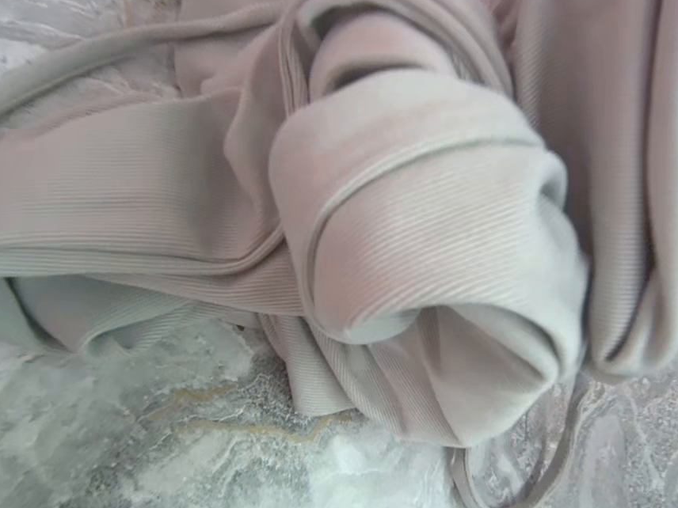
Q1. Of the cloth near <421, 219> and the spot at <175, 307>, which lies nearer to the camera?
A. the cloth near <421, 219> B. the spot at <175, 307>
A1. A

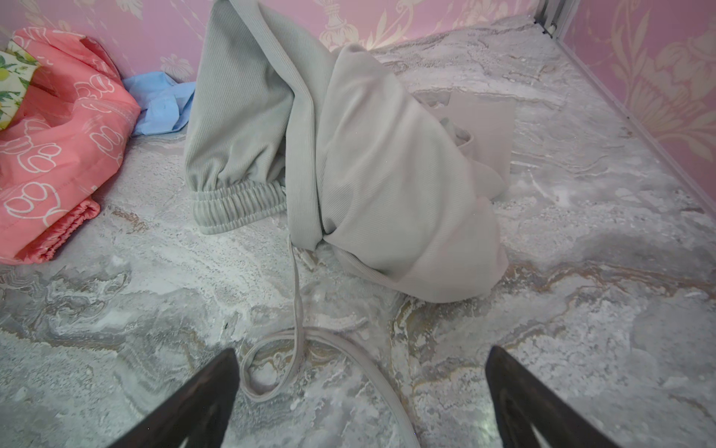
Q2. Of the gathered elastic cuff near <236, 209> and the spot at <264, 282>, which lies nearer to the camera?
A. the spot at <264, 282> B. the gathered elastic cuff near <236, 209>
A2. B

